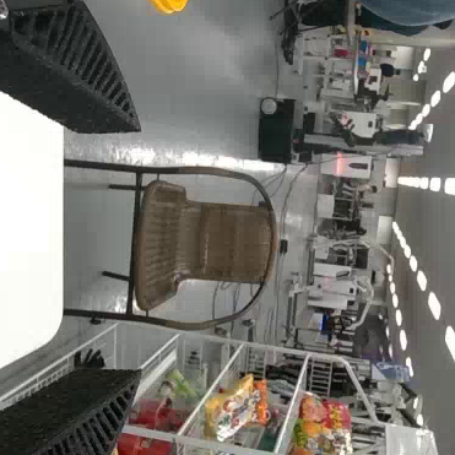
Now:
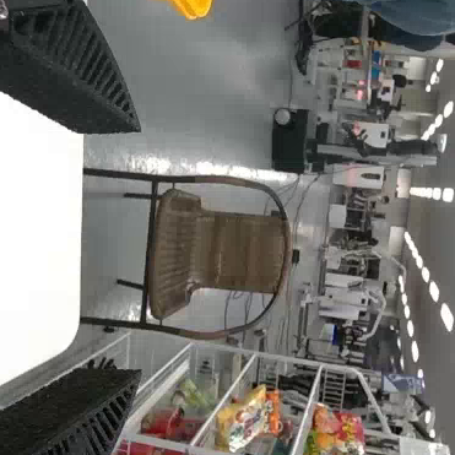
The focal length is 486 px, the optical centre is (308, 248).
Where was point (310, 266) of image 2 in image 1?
[299, 256]
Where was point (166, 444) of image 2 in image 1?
[153, 434]
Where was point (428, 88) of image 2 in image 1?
[416, 78]
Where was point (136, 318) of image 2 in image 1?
[123, 309]
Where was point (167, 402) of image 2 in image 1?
[155, 393]
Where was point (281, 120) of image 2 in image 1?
[268, 110]
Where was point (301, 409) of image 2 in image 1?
[289, 397]
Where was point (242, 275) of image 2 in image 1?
[229, 265]
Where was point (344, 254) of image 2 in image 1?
[332, 244]
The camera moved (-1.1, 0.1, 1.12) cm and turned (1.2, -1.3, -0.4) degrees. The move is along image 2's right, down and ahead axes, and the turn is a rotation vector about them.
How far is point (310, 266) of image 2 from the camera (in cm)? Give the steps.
Match in image 1: (299, 256)
Lens distortion: small
With the camera's turn undone = (299, 256) rotated by (-1.2, 1.3, 0.4) degrees = (310, 266)
Parallax in x = 310 − 310 = 0 px, too small to triangulate
Estimated depth ≈ 806.5 cm
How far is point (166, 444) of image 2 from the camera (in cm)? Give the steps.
Match in image 1: (153, 434)
Lens distortion: small
With the camera's turn undone = (153, 434) rotated by (-1.2, 1.3, 0.4) degrees = (163, 443)
Parallax in x = 163 − 166 = -3 px, too small to triangulate
Estimated depth ≈ 130.2 cm
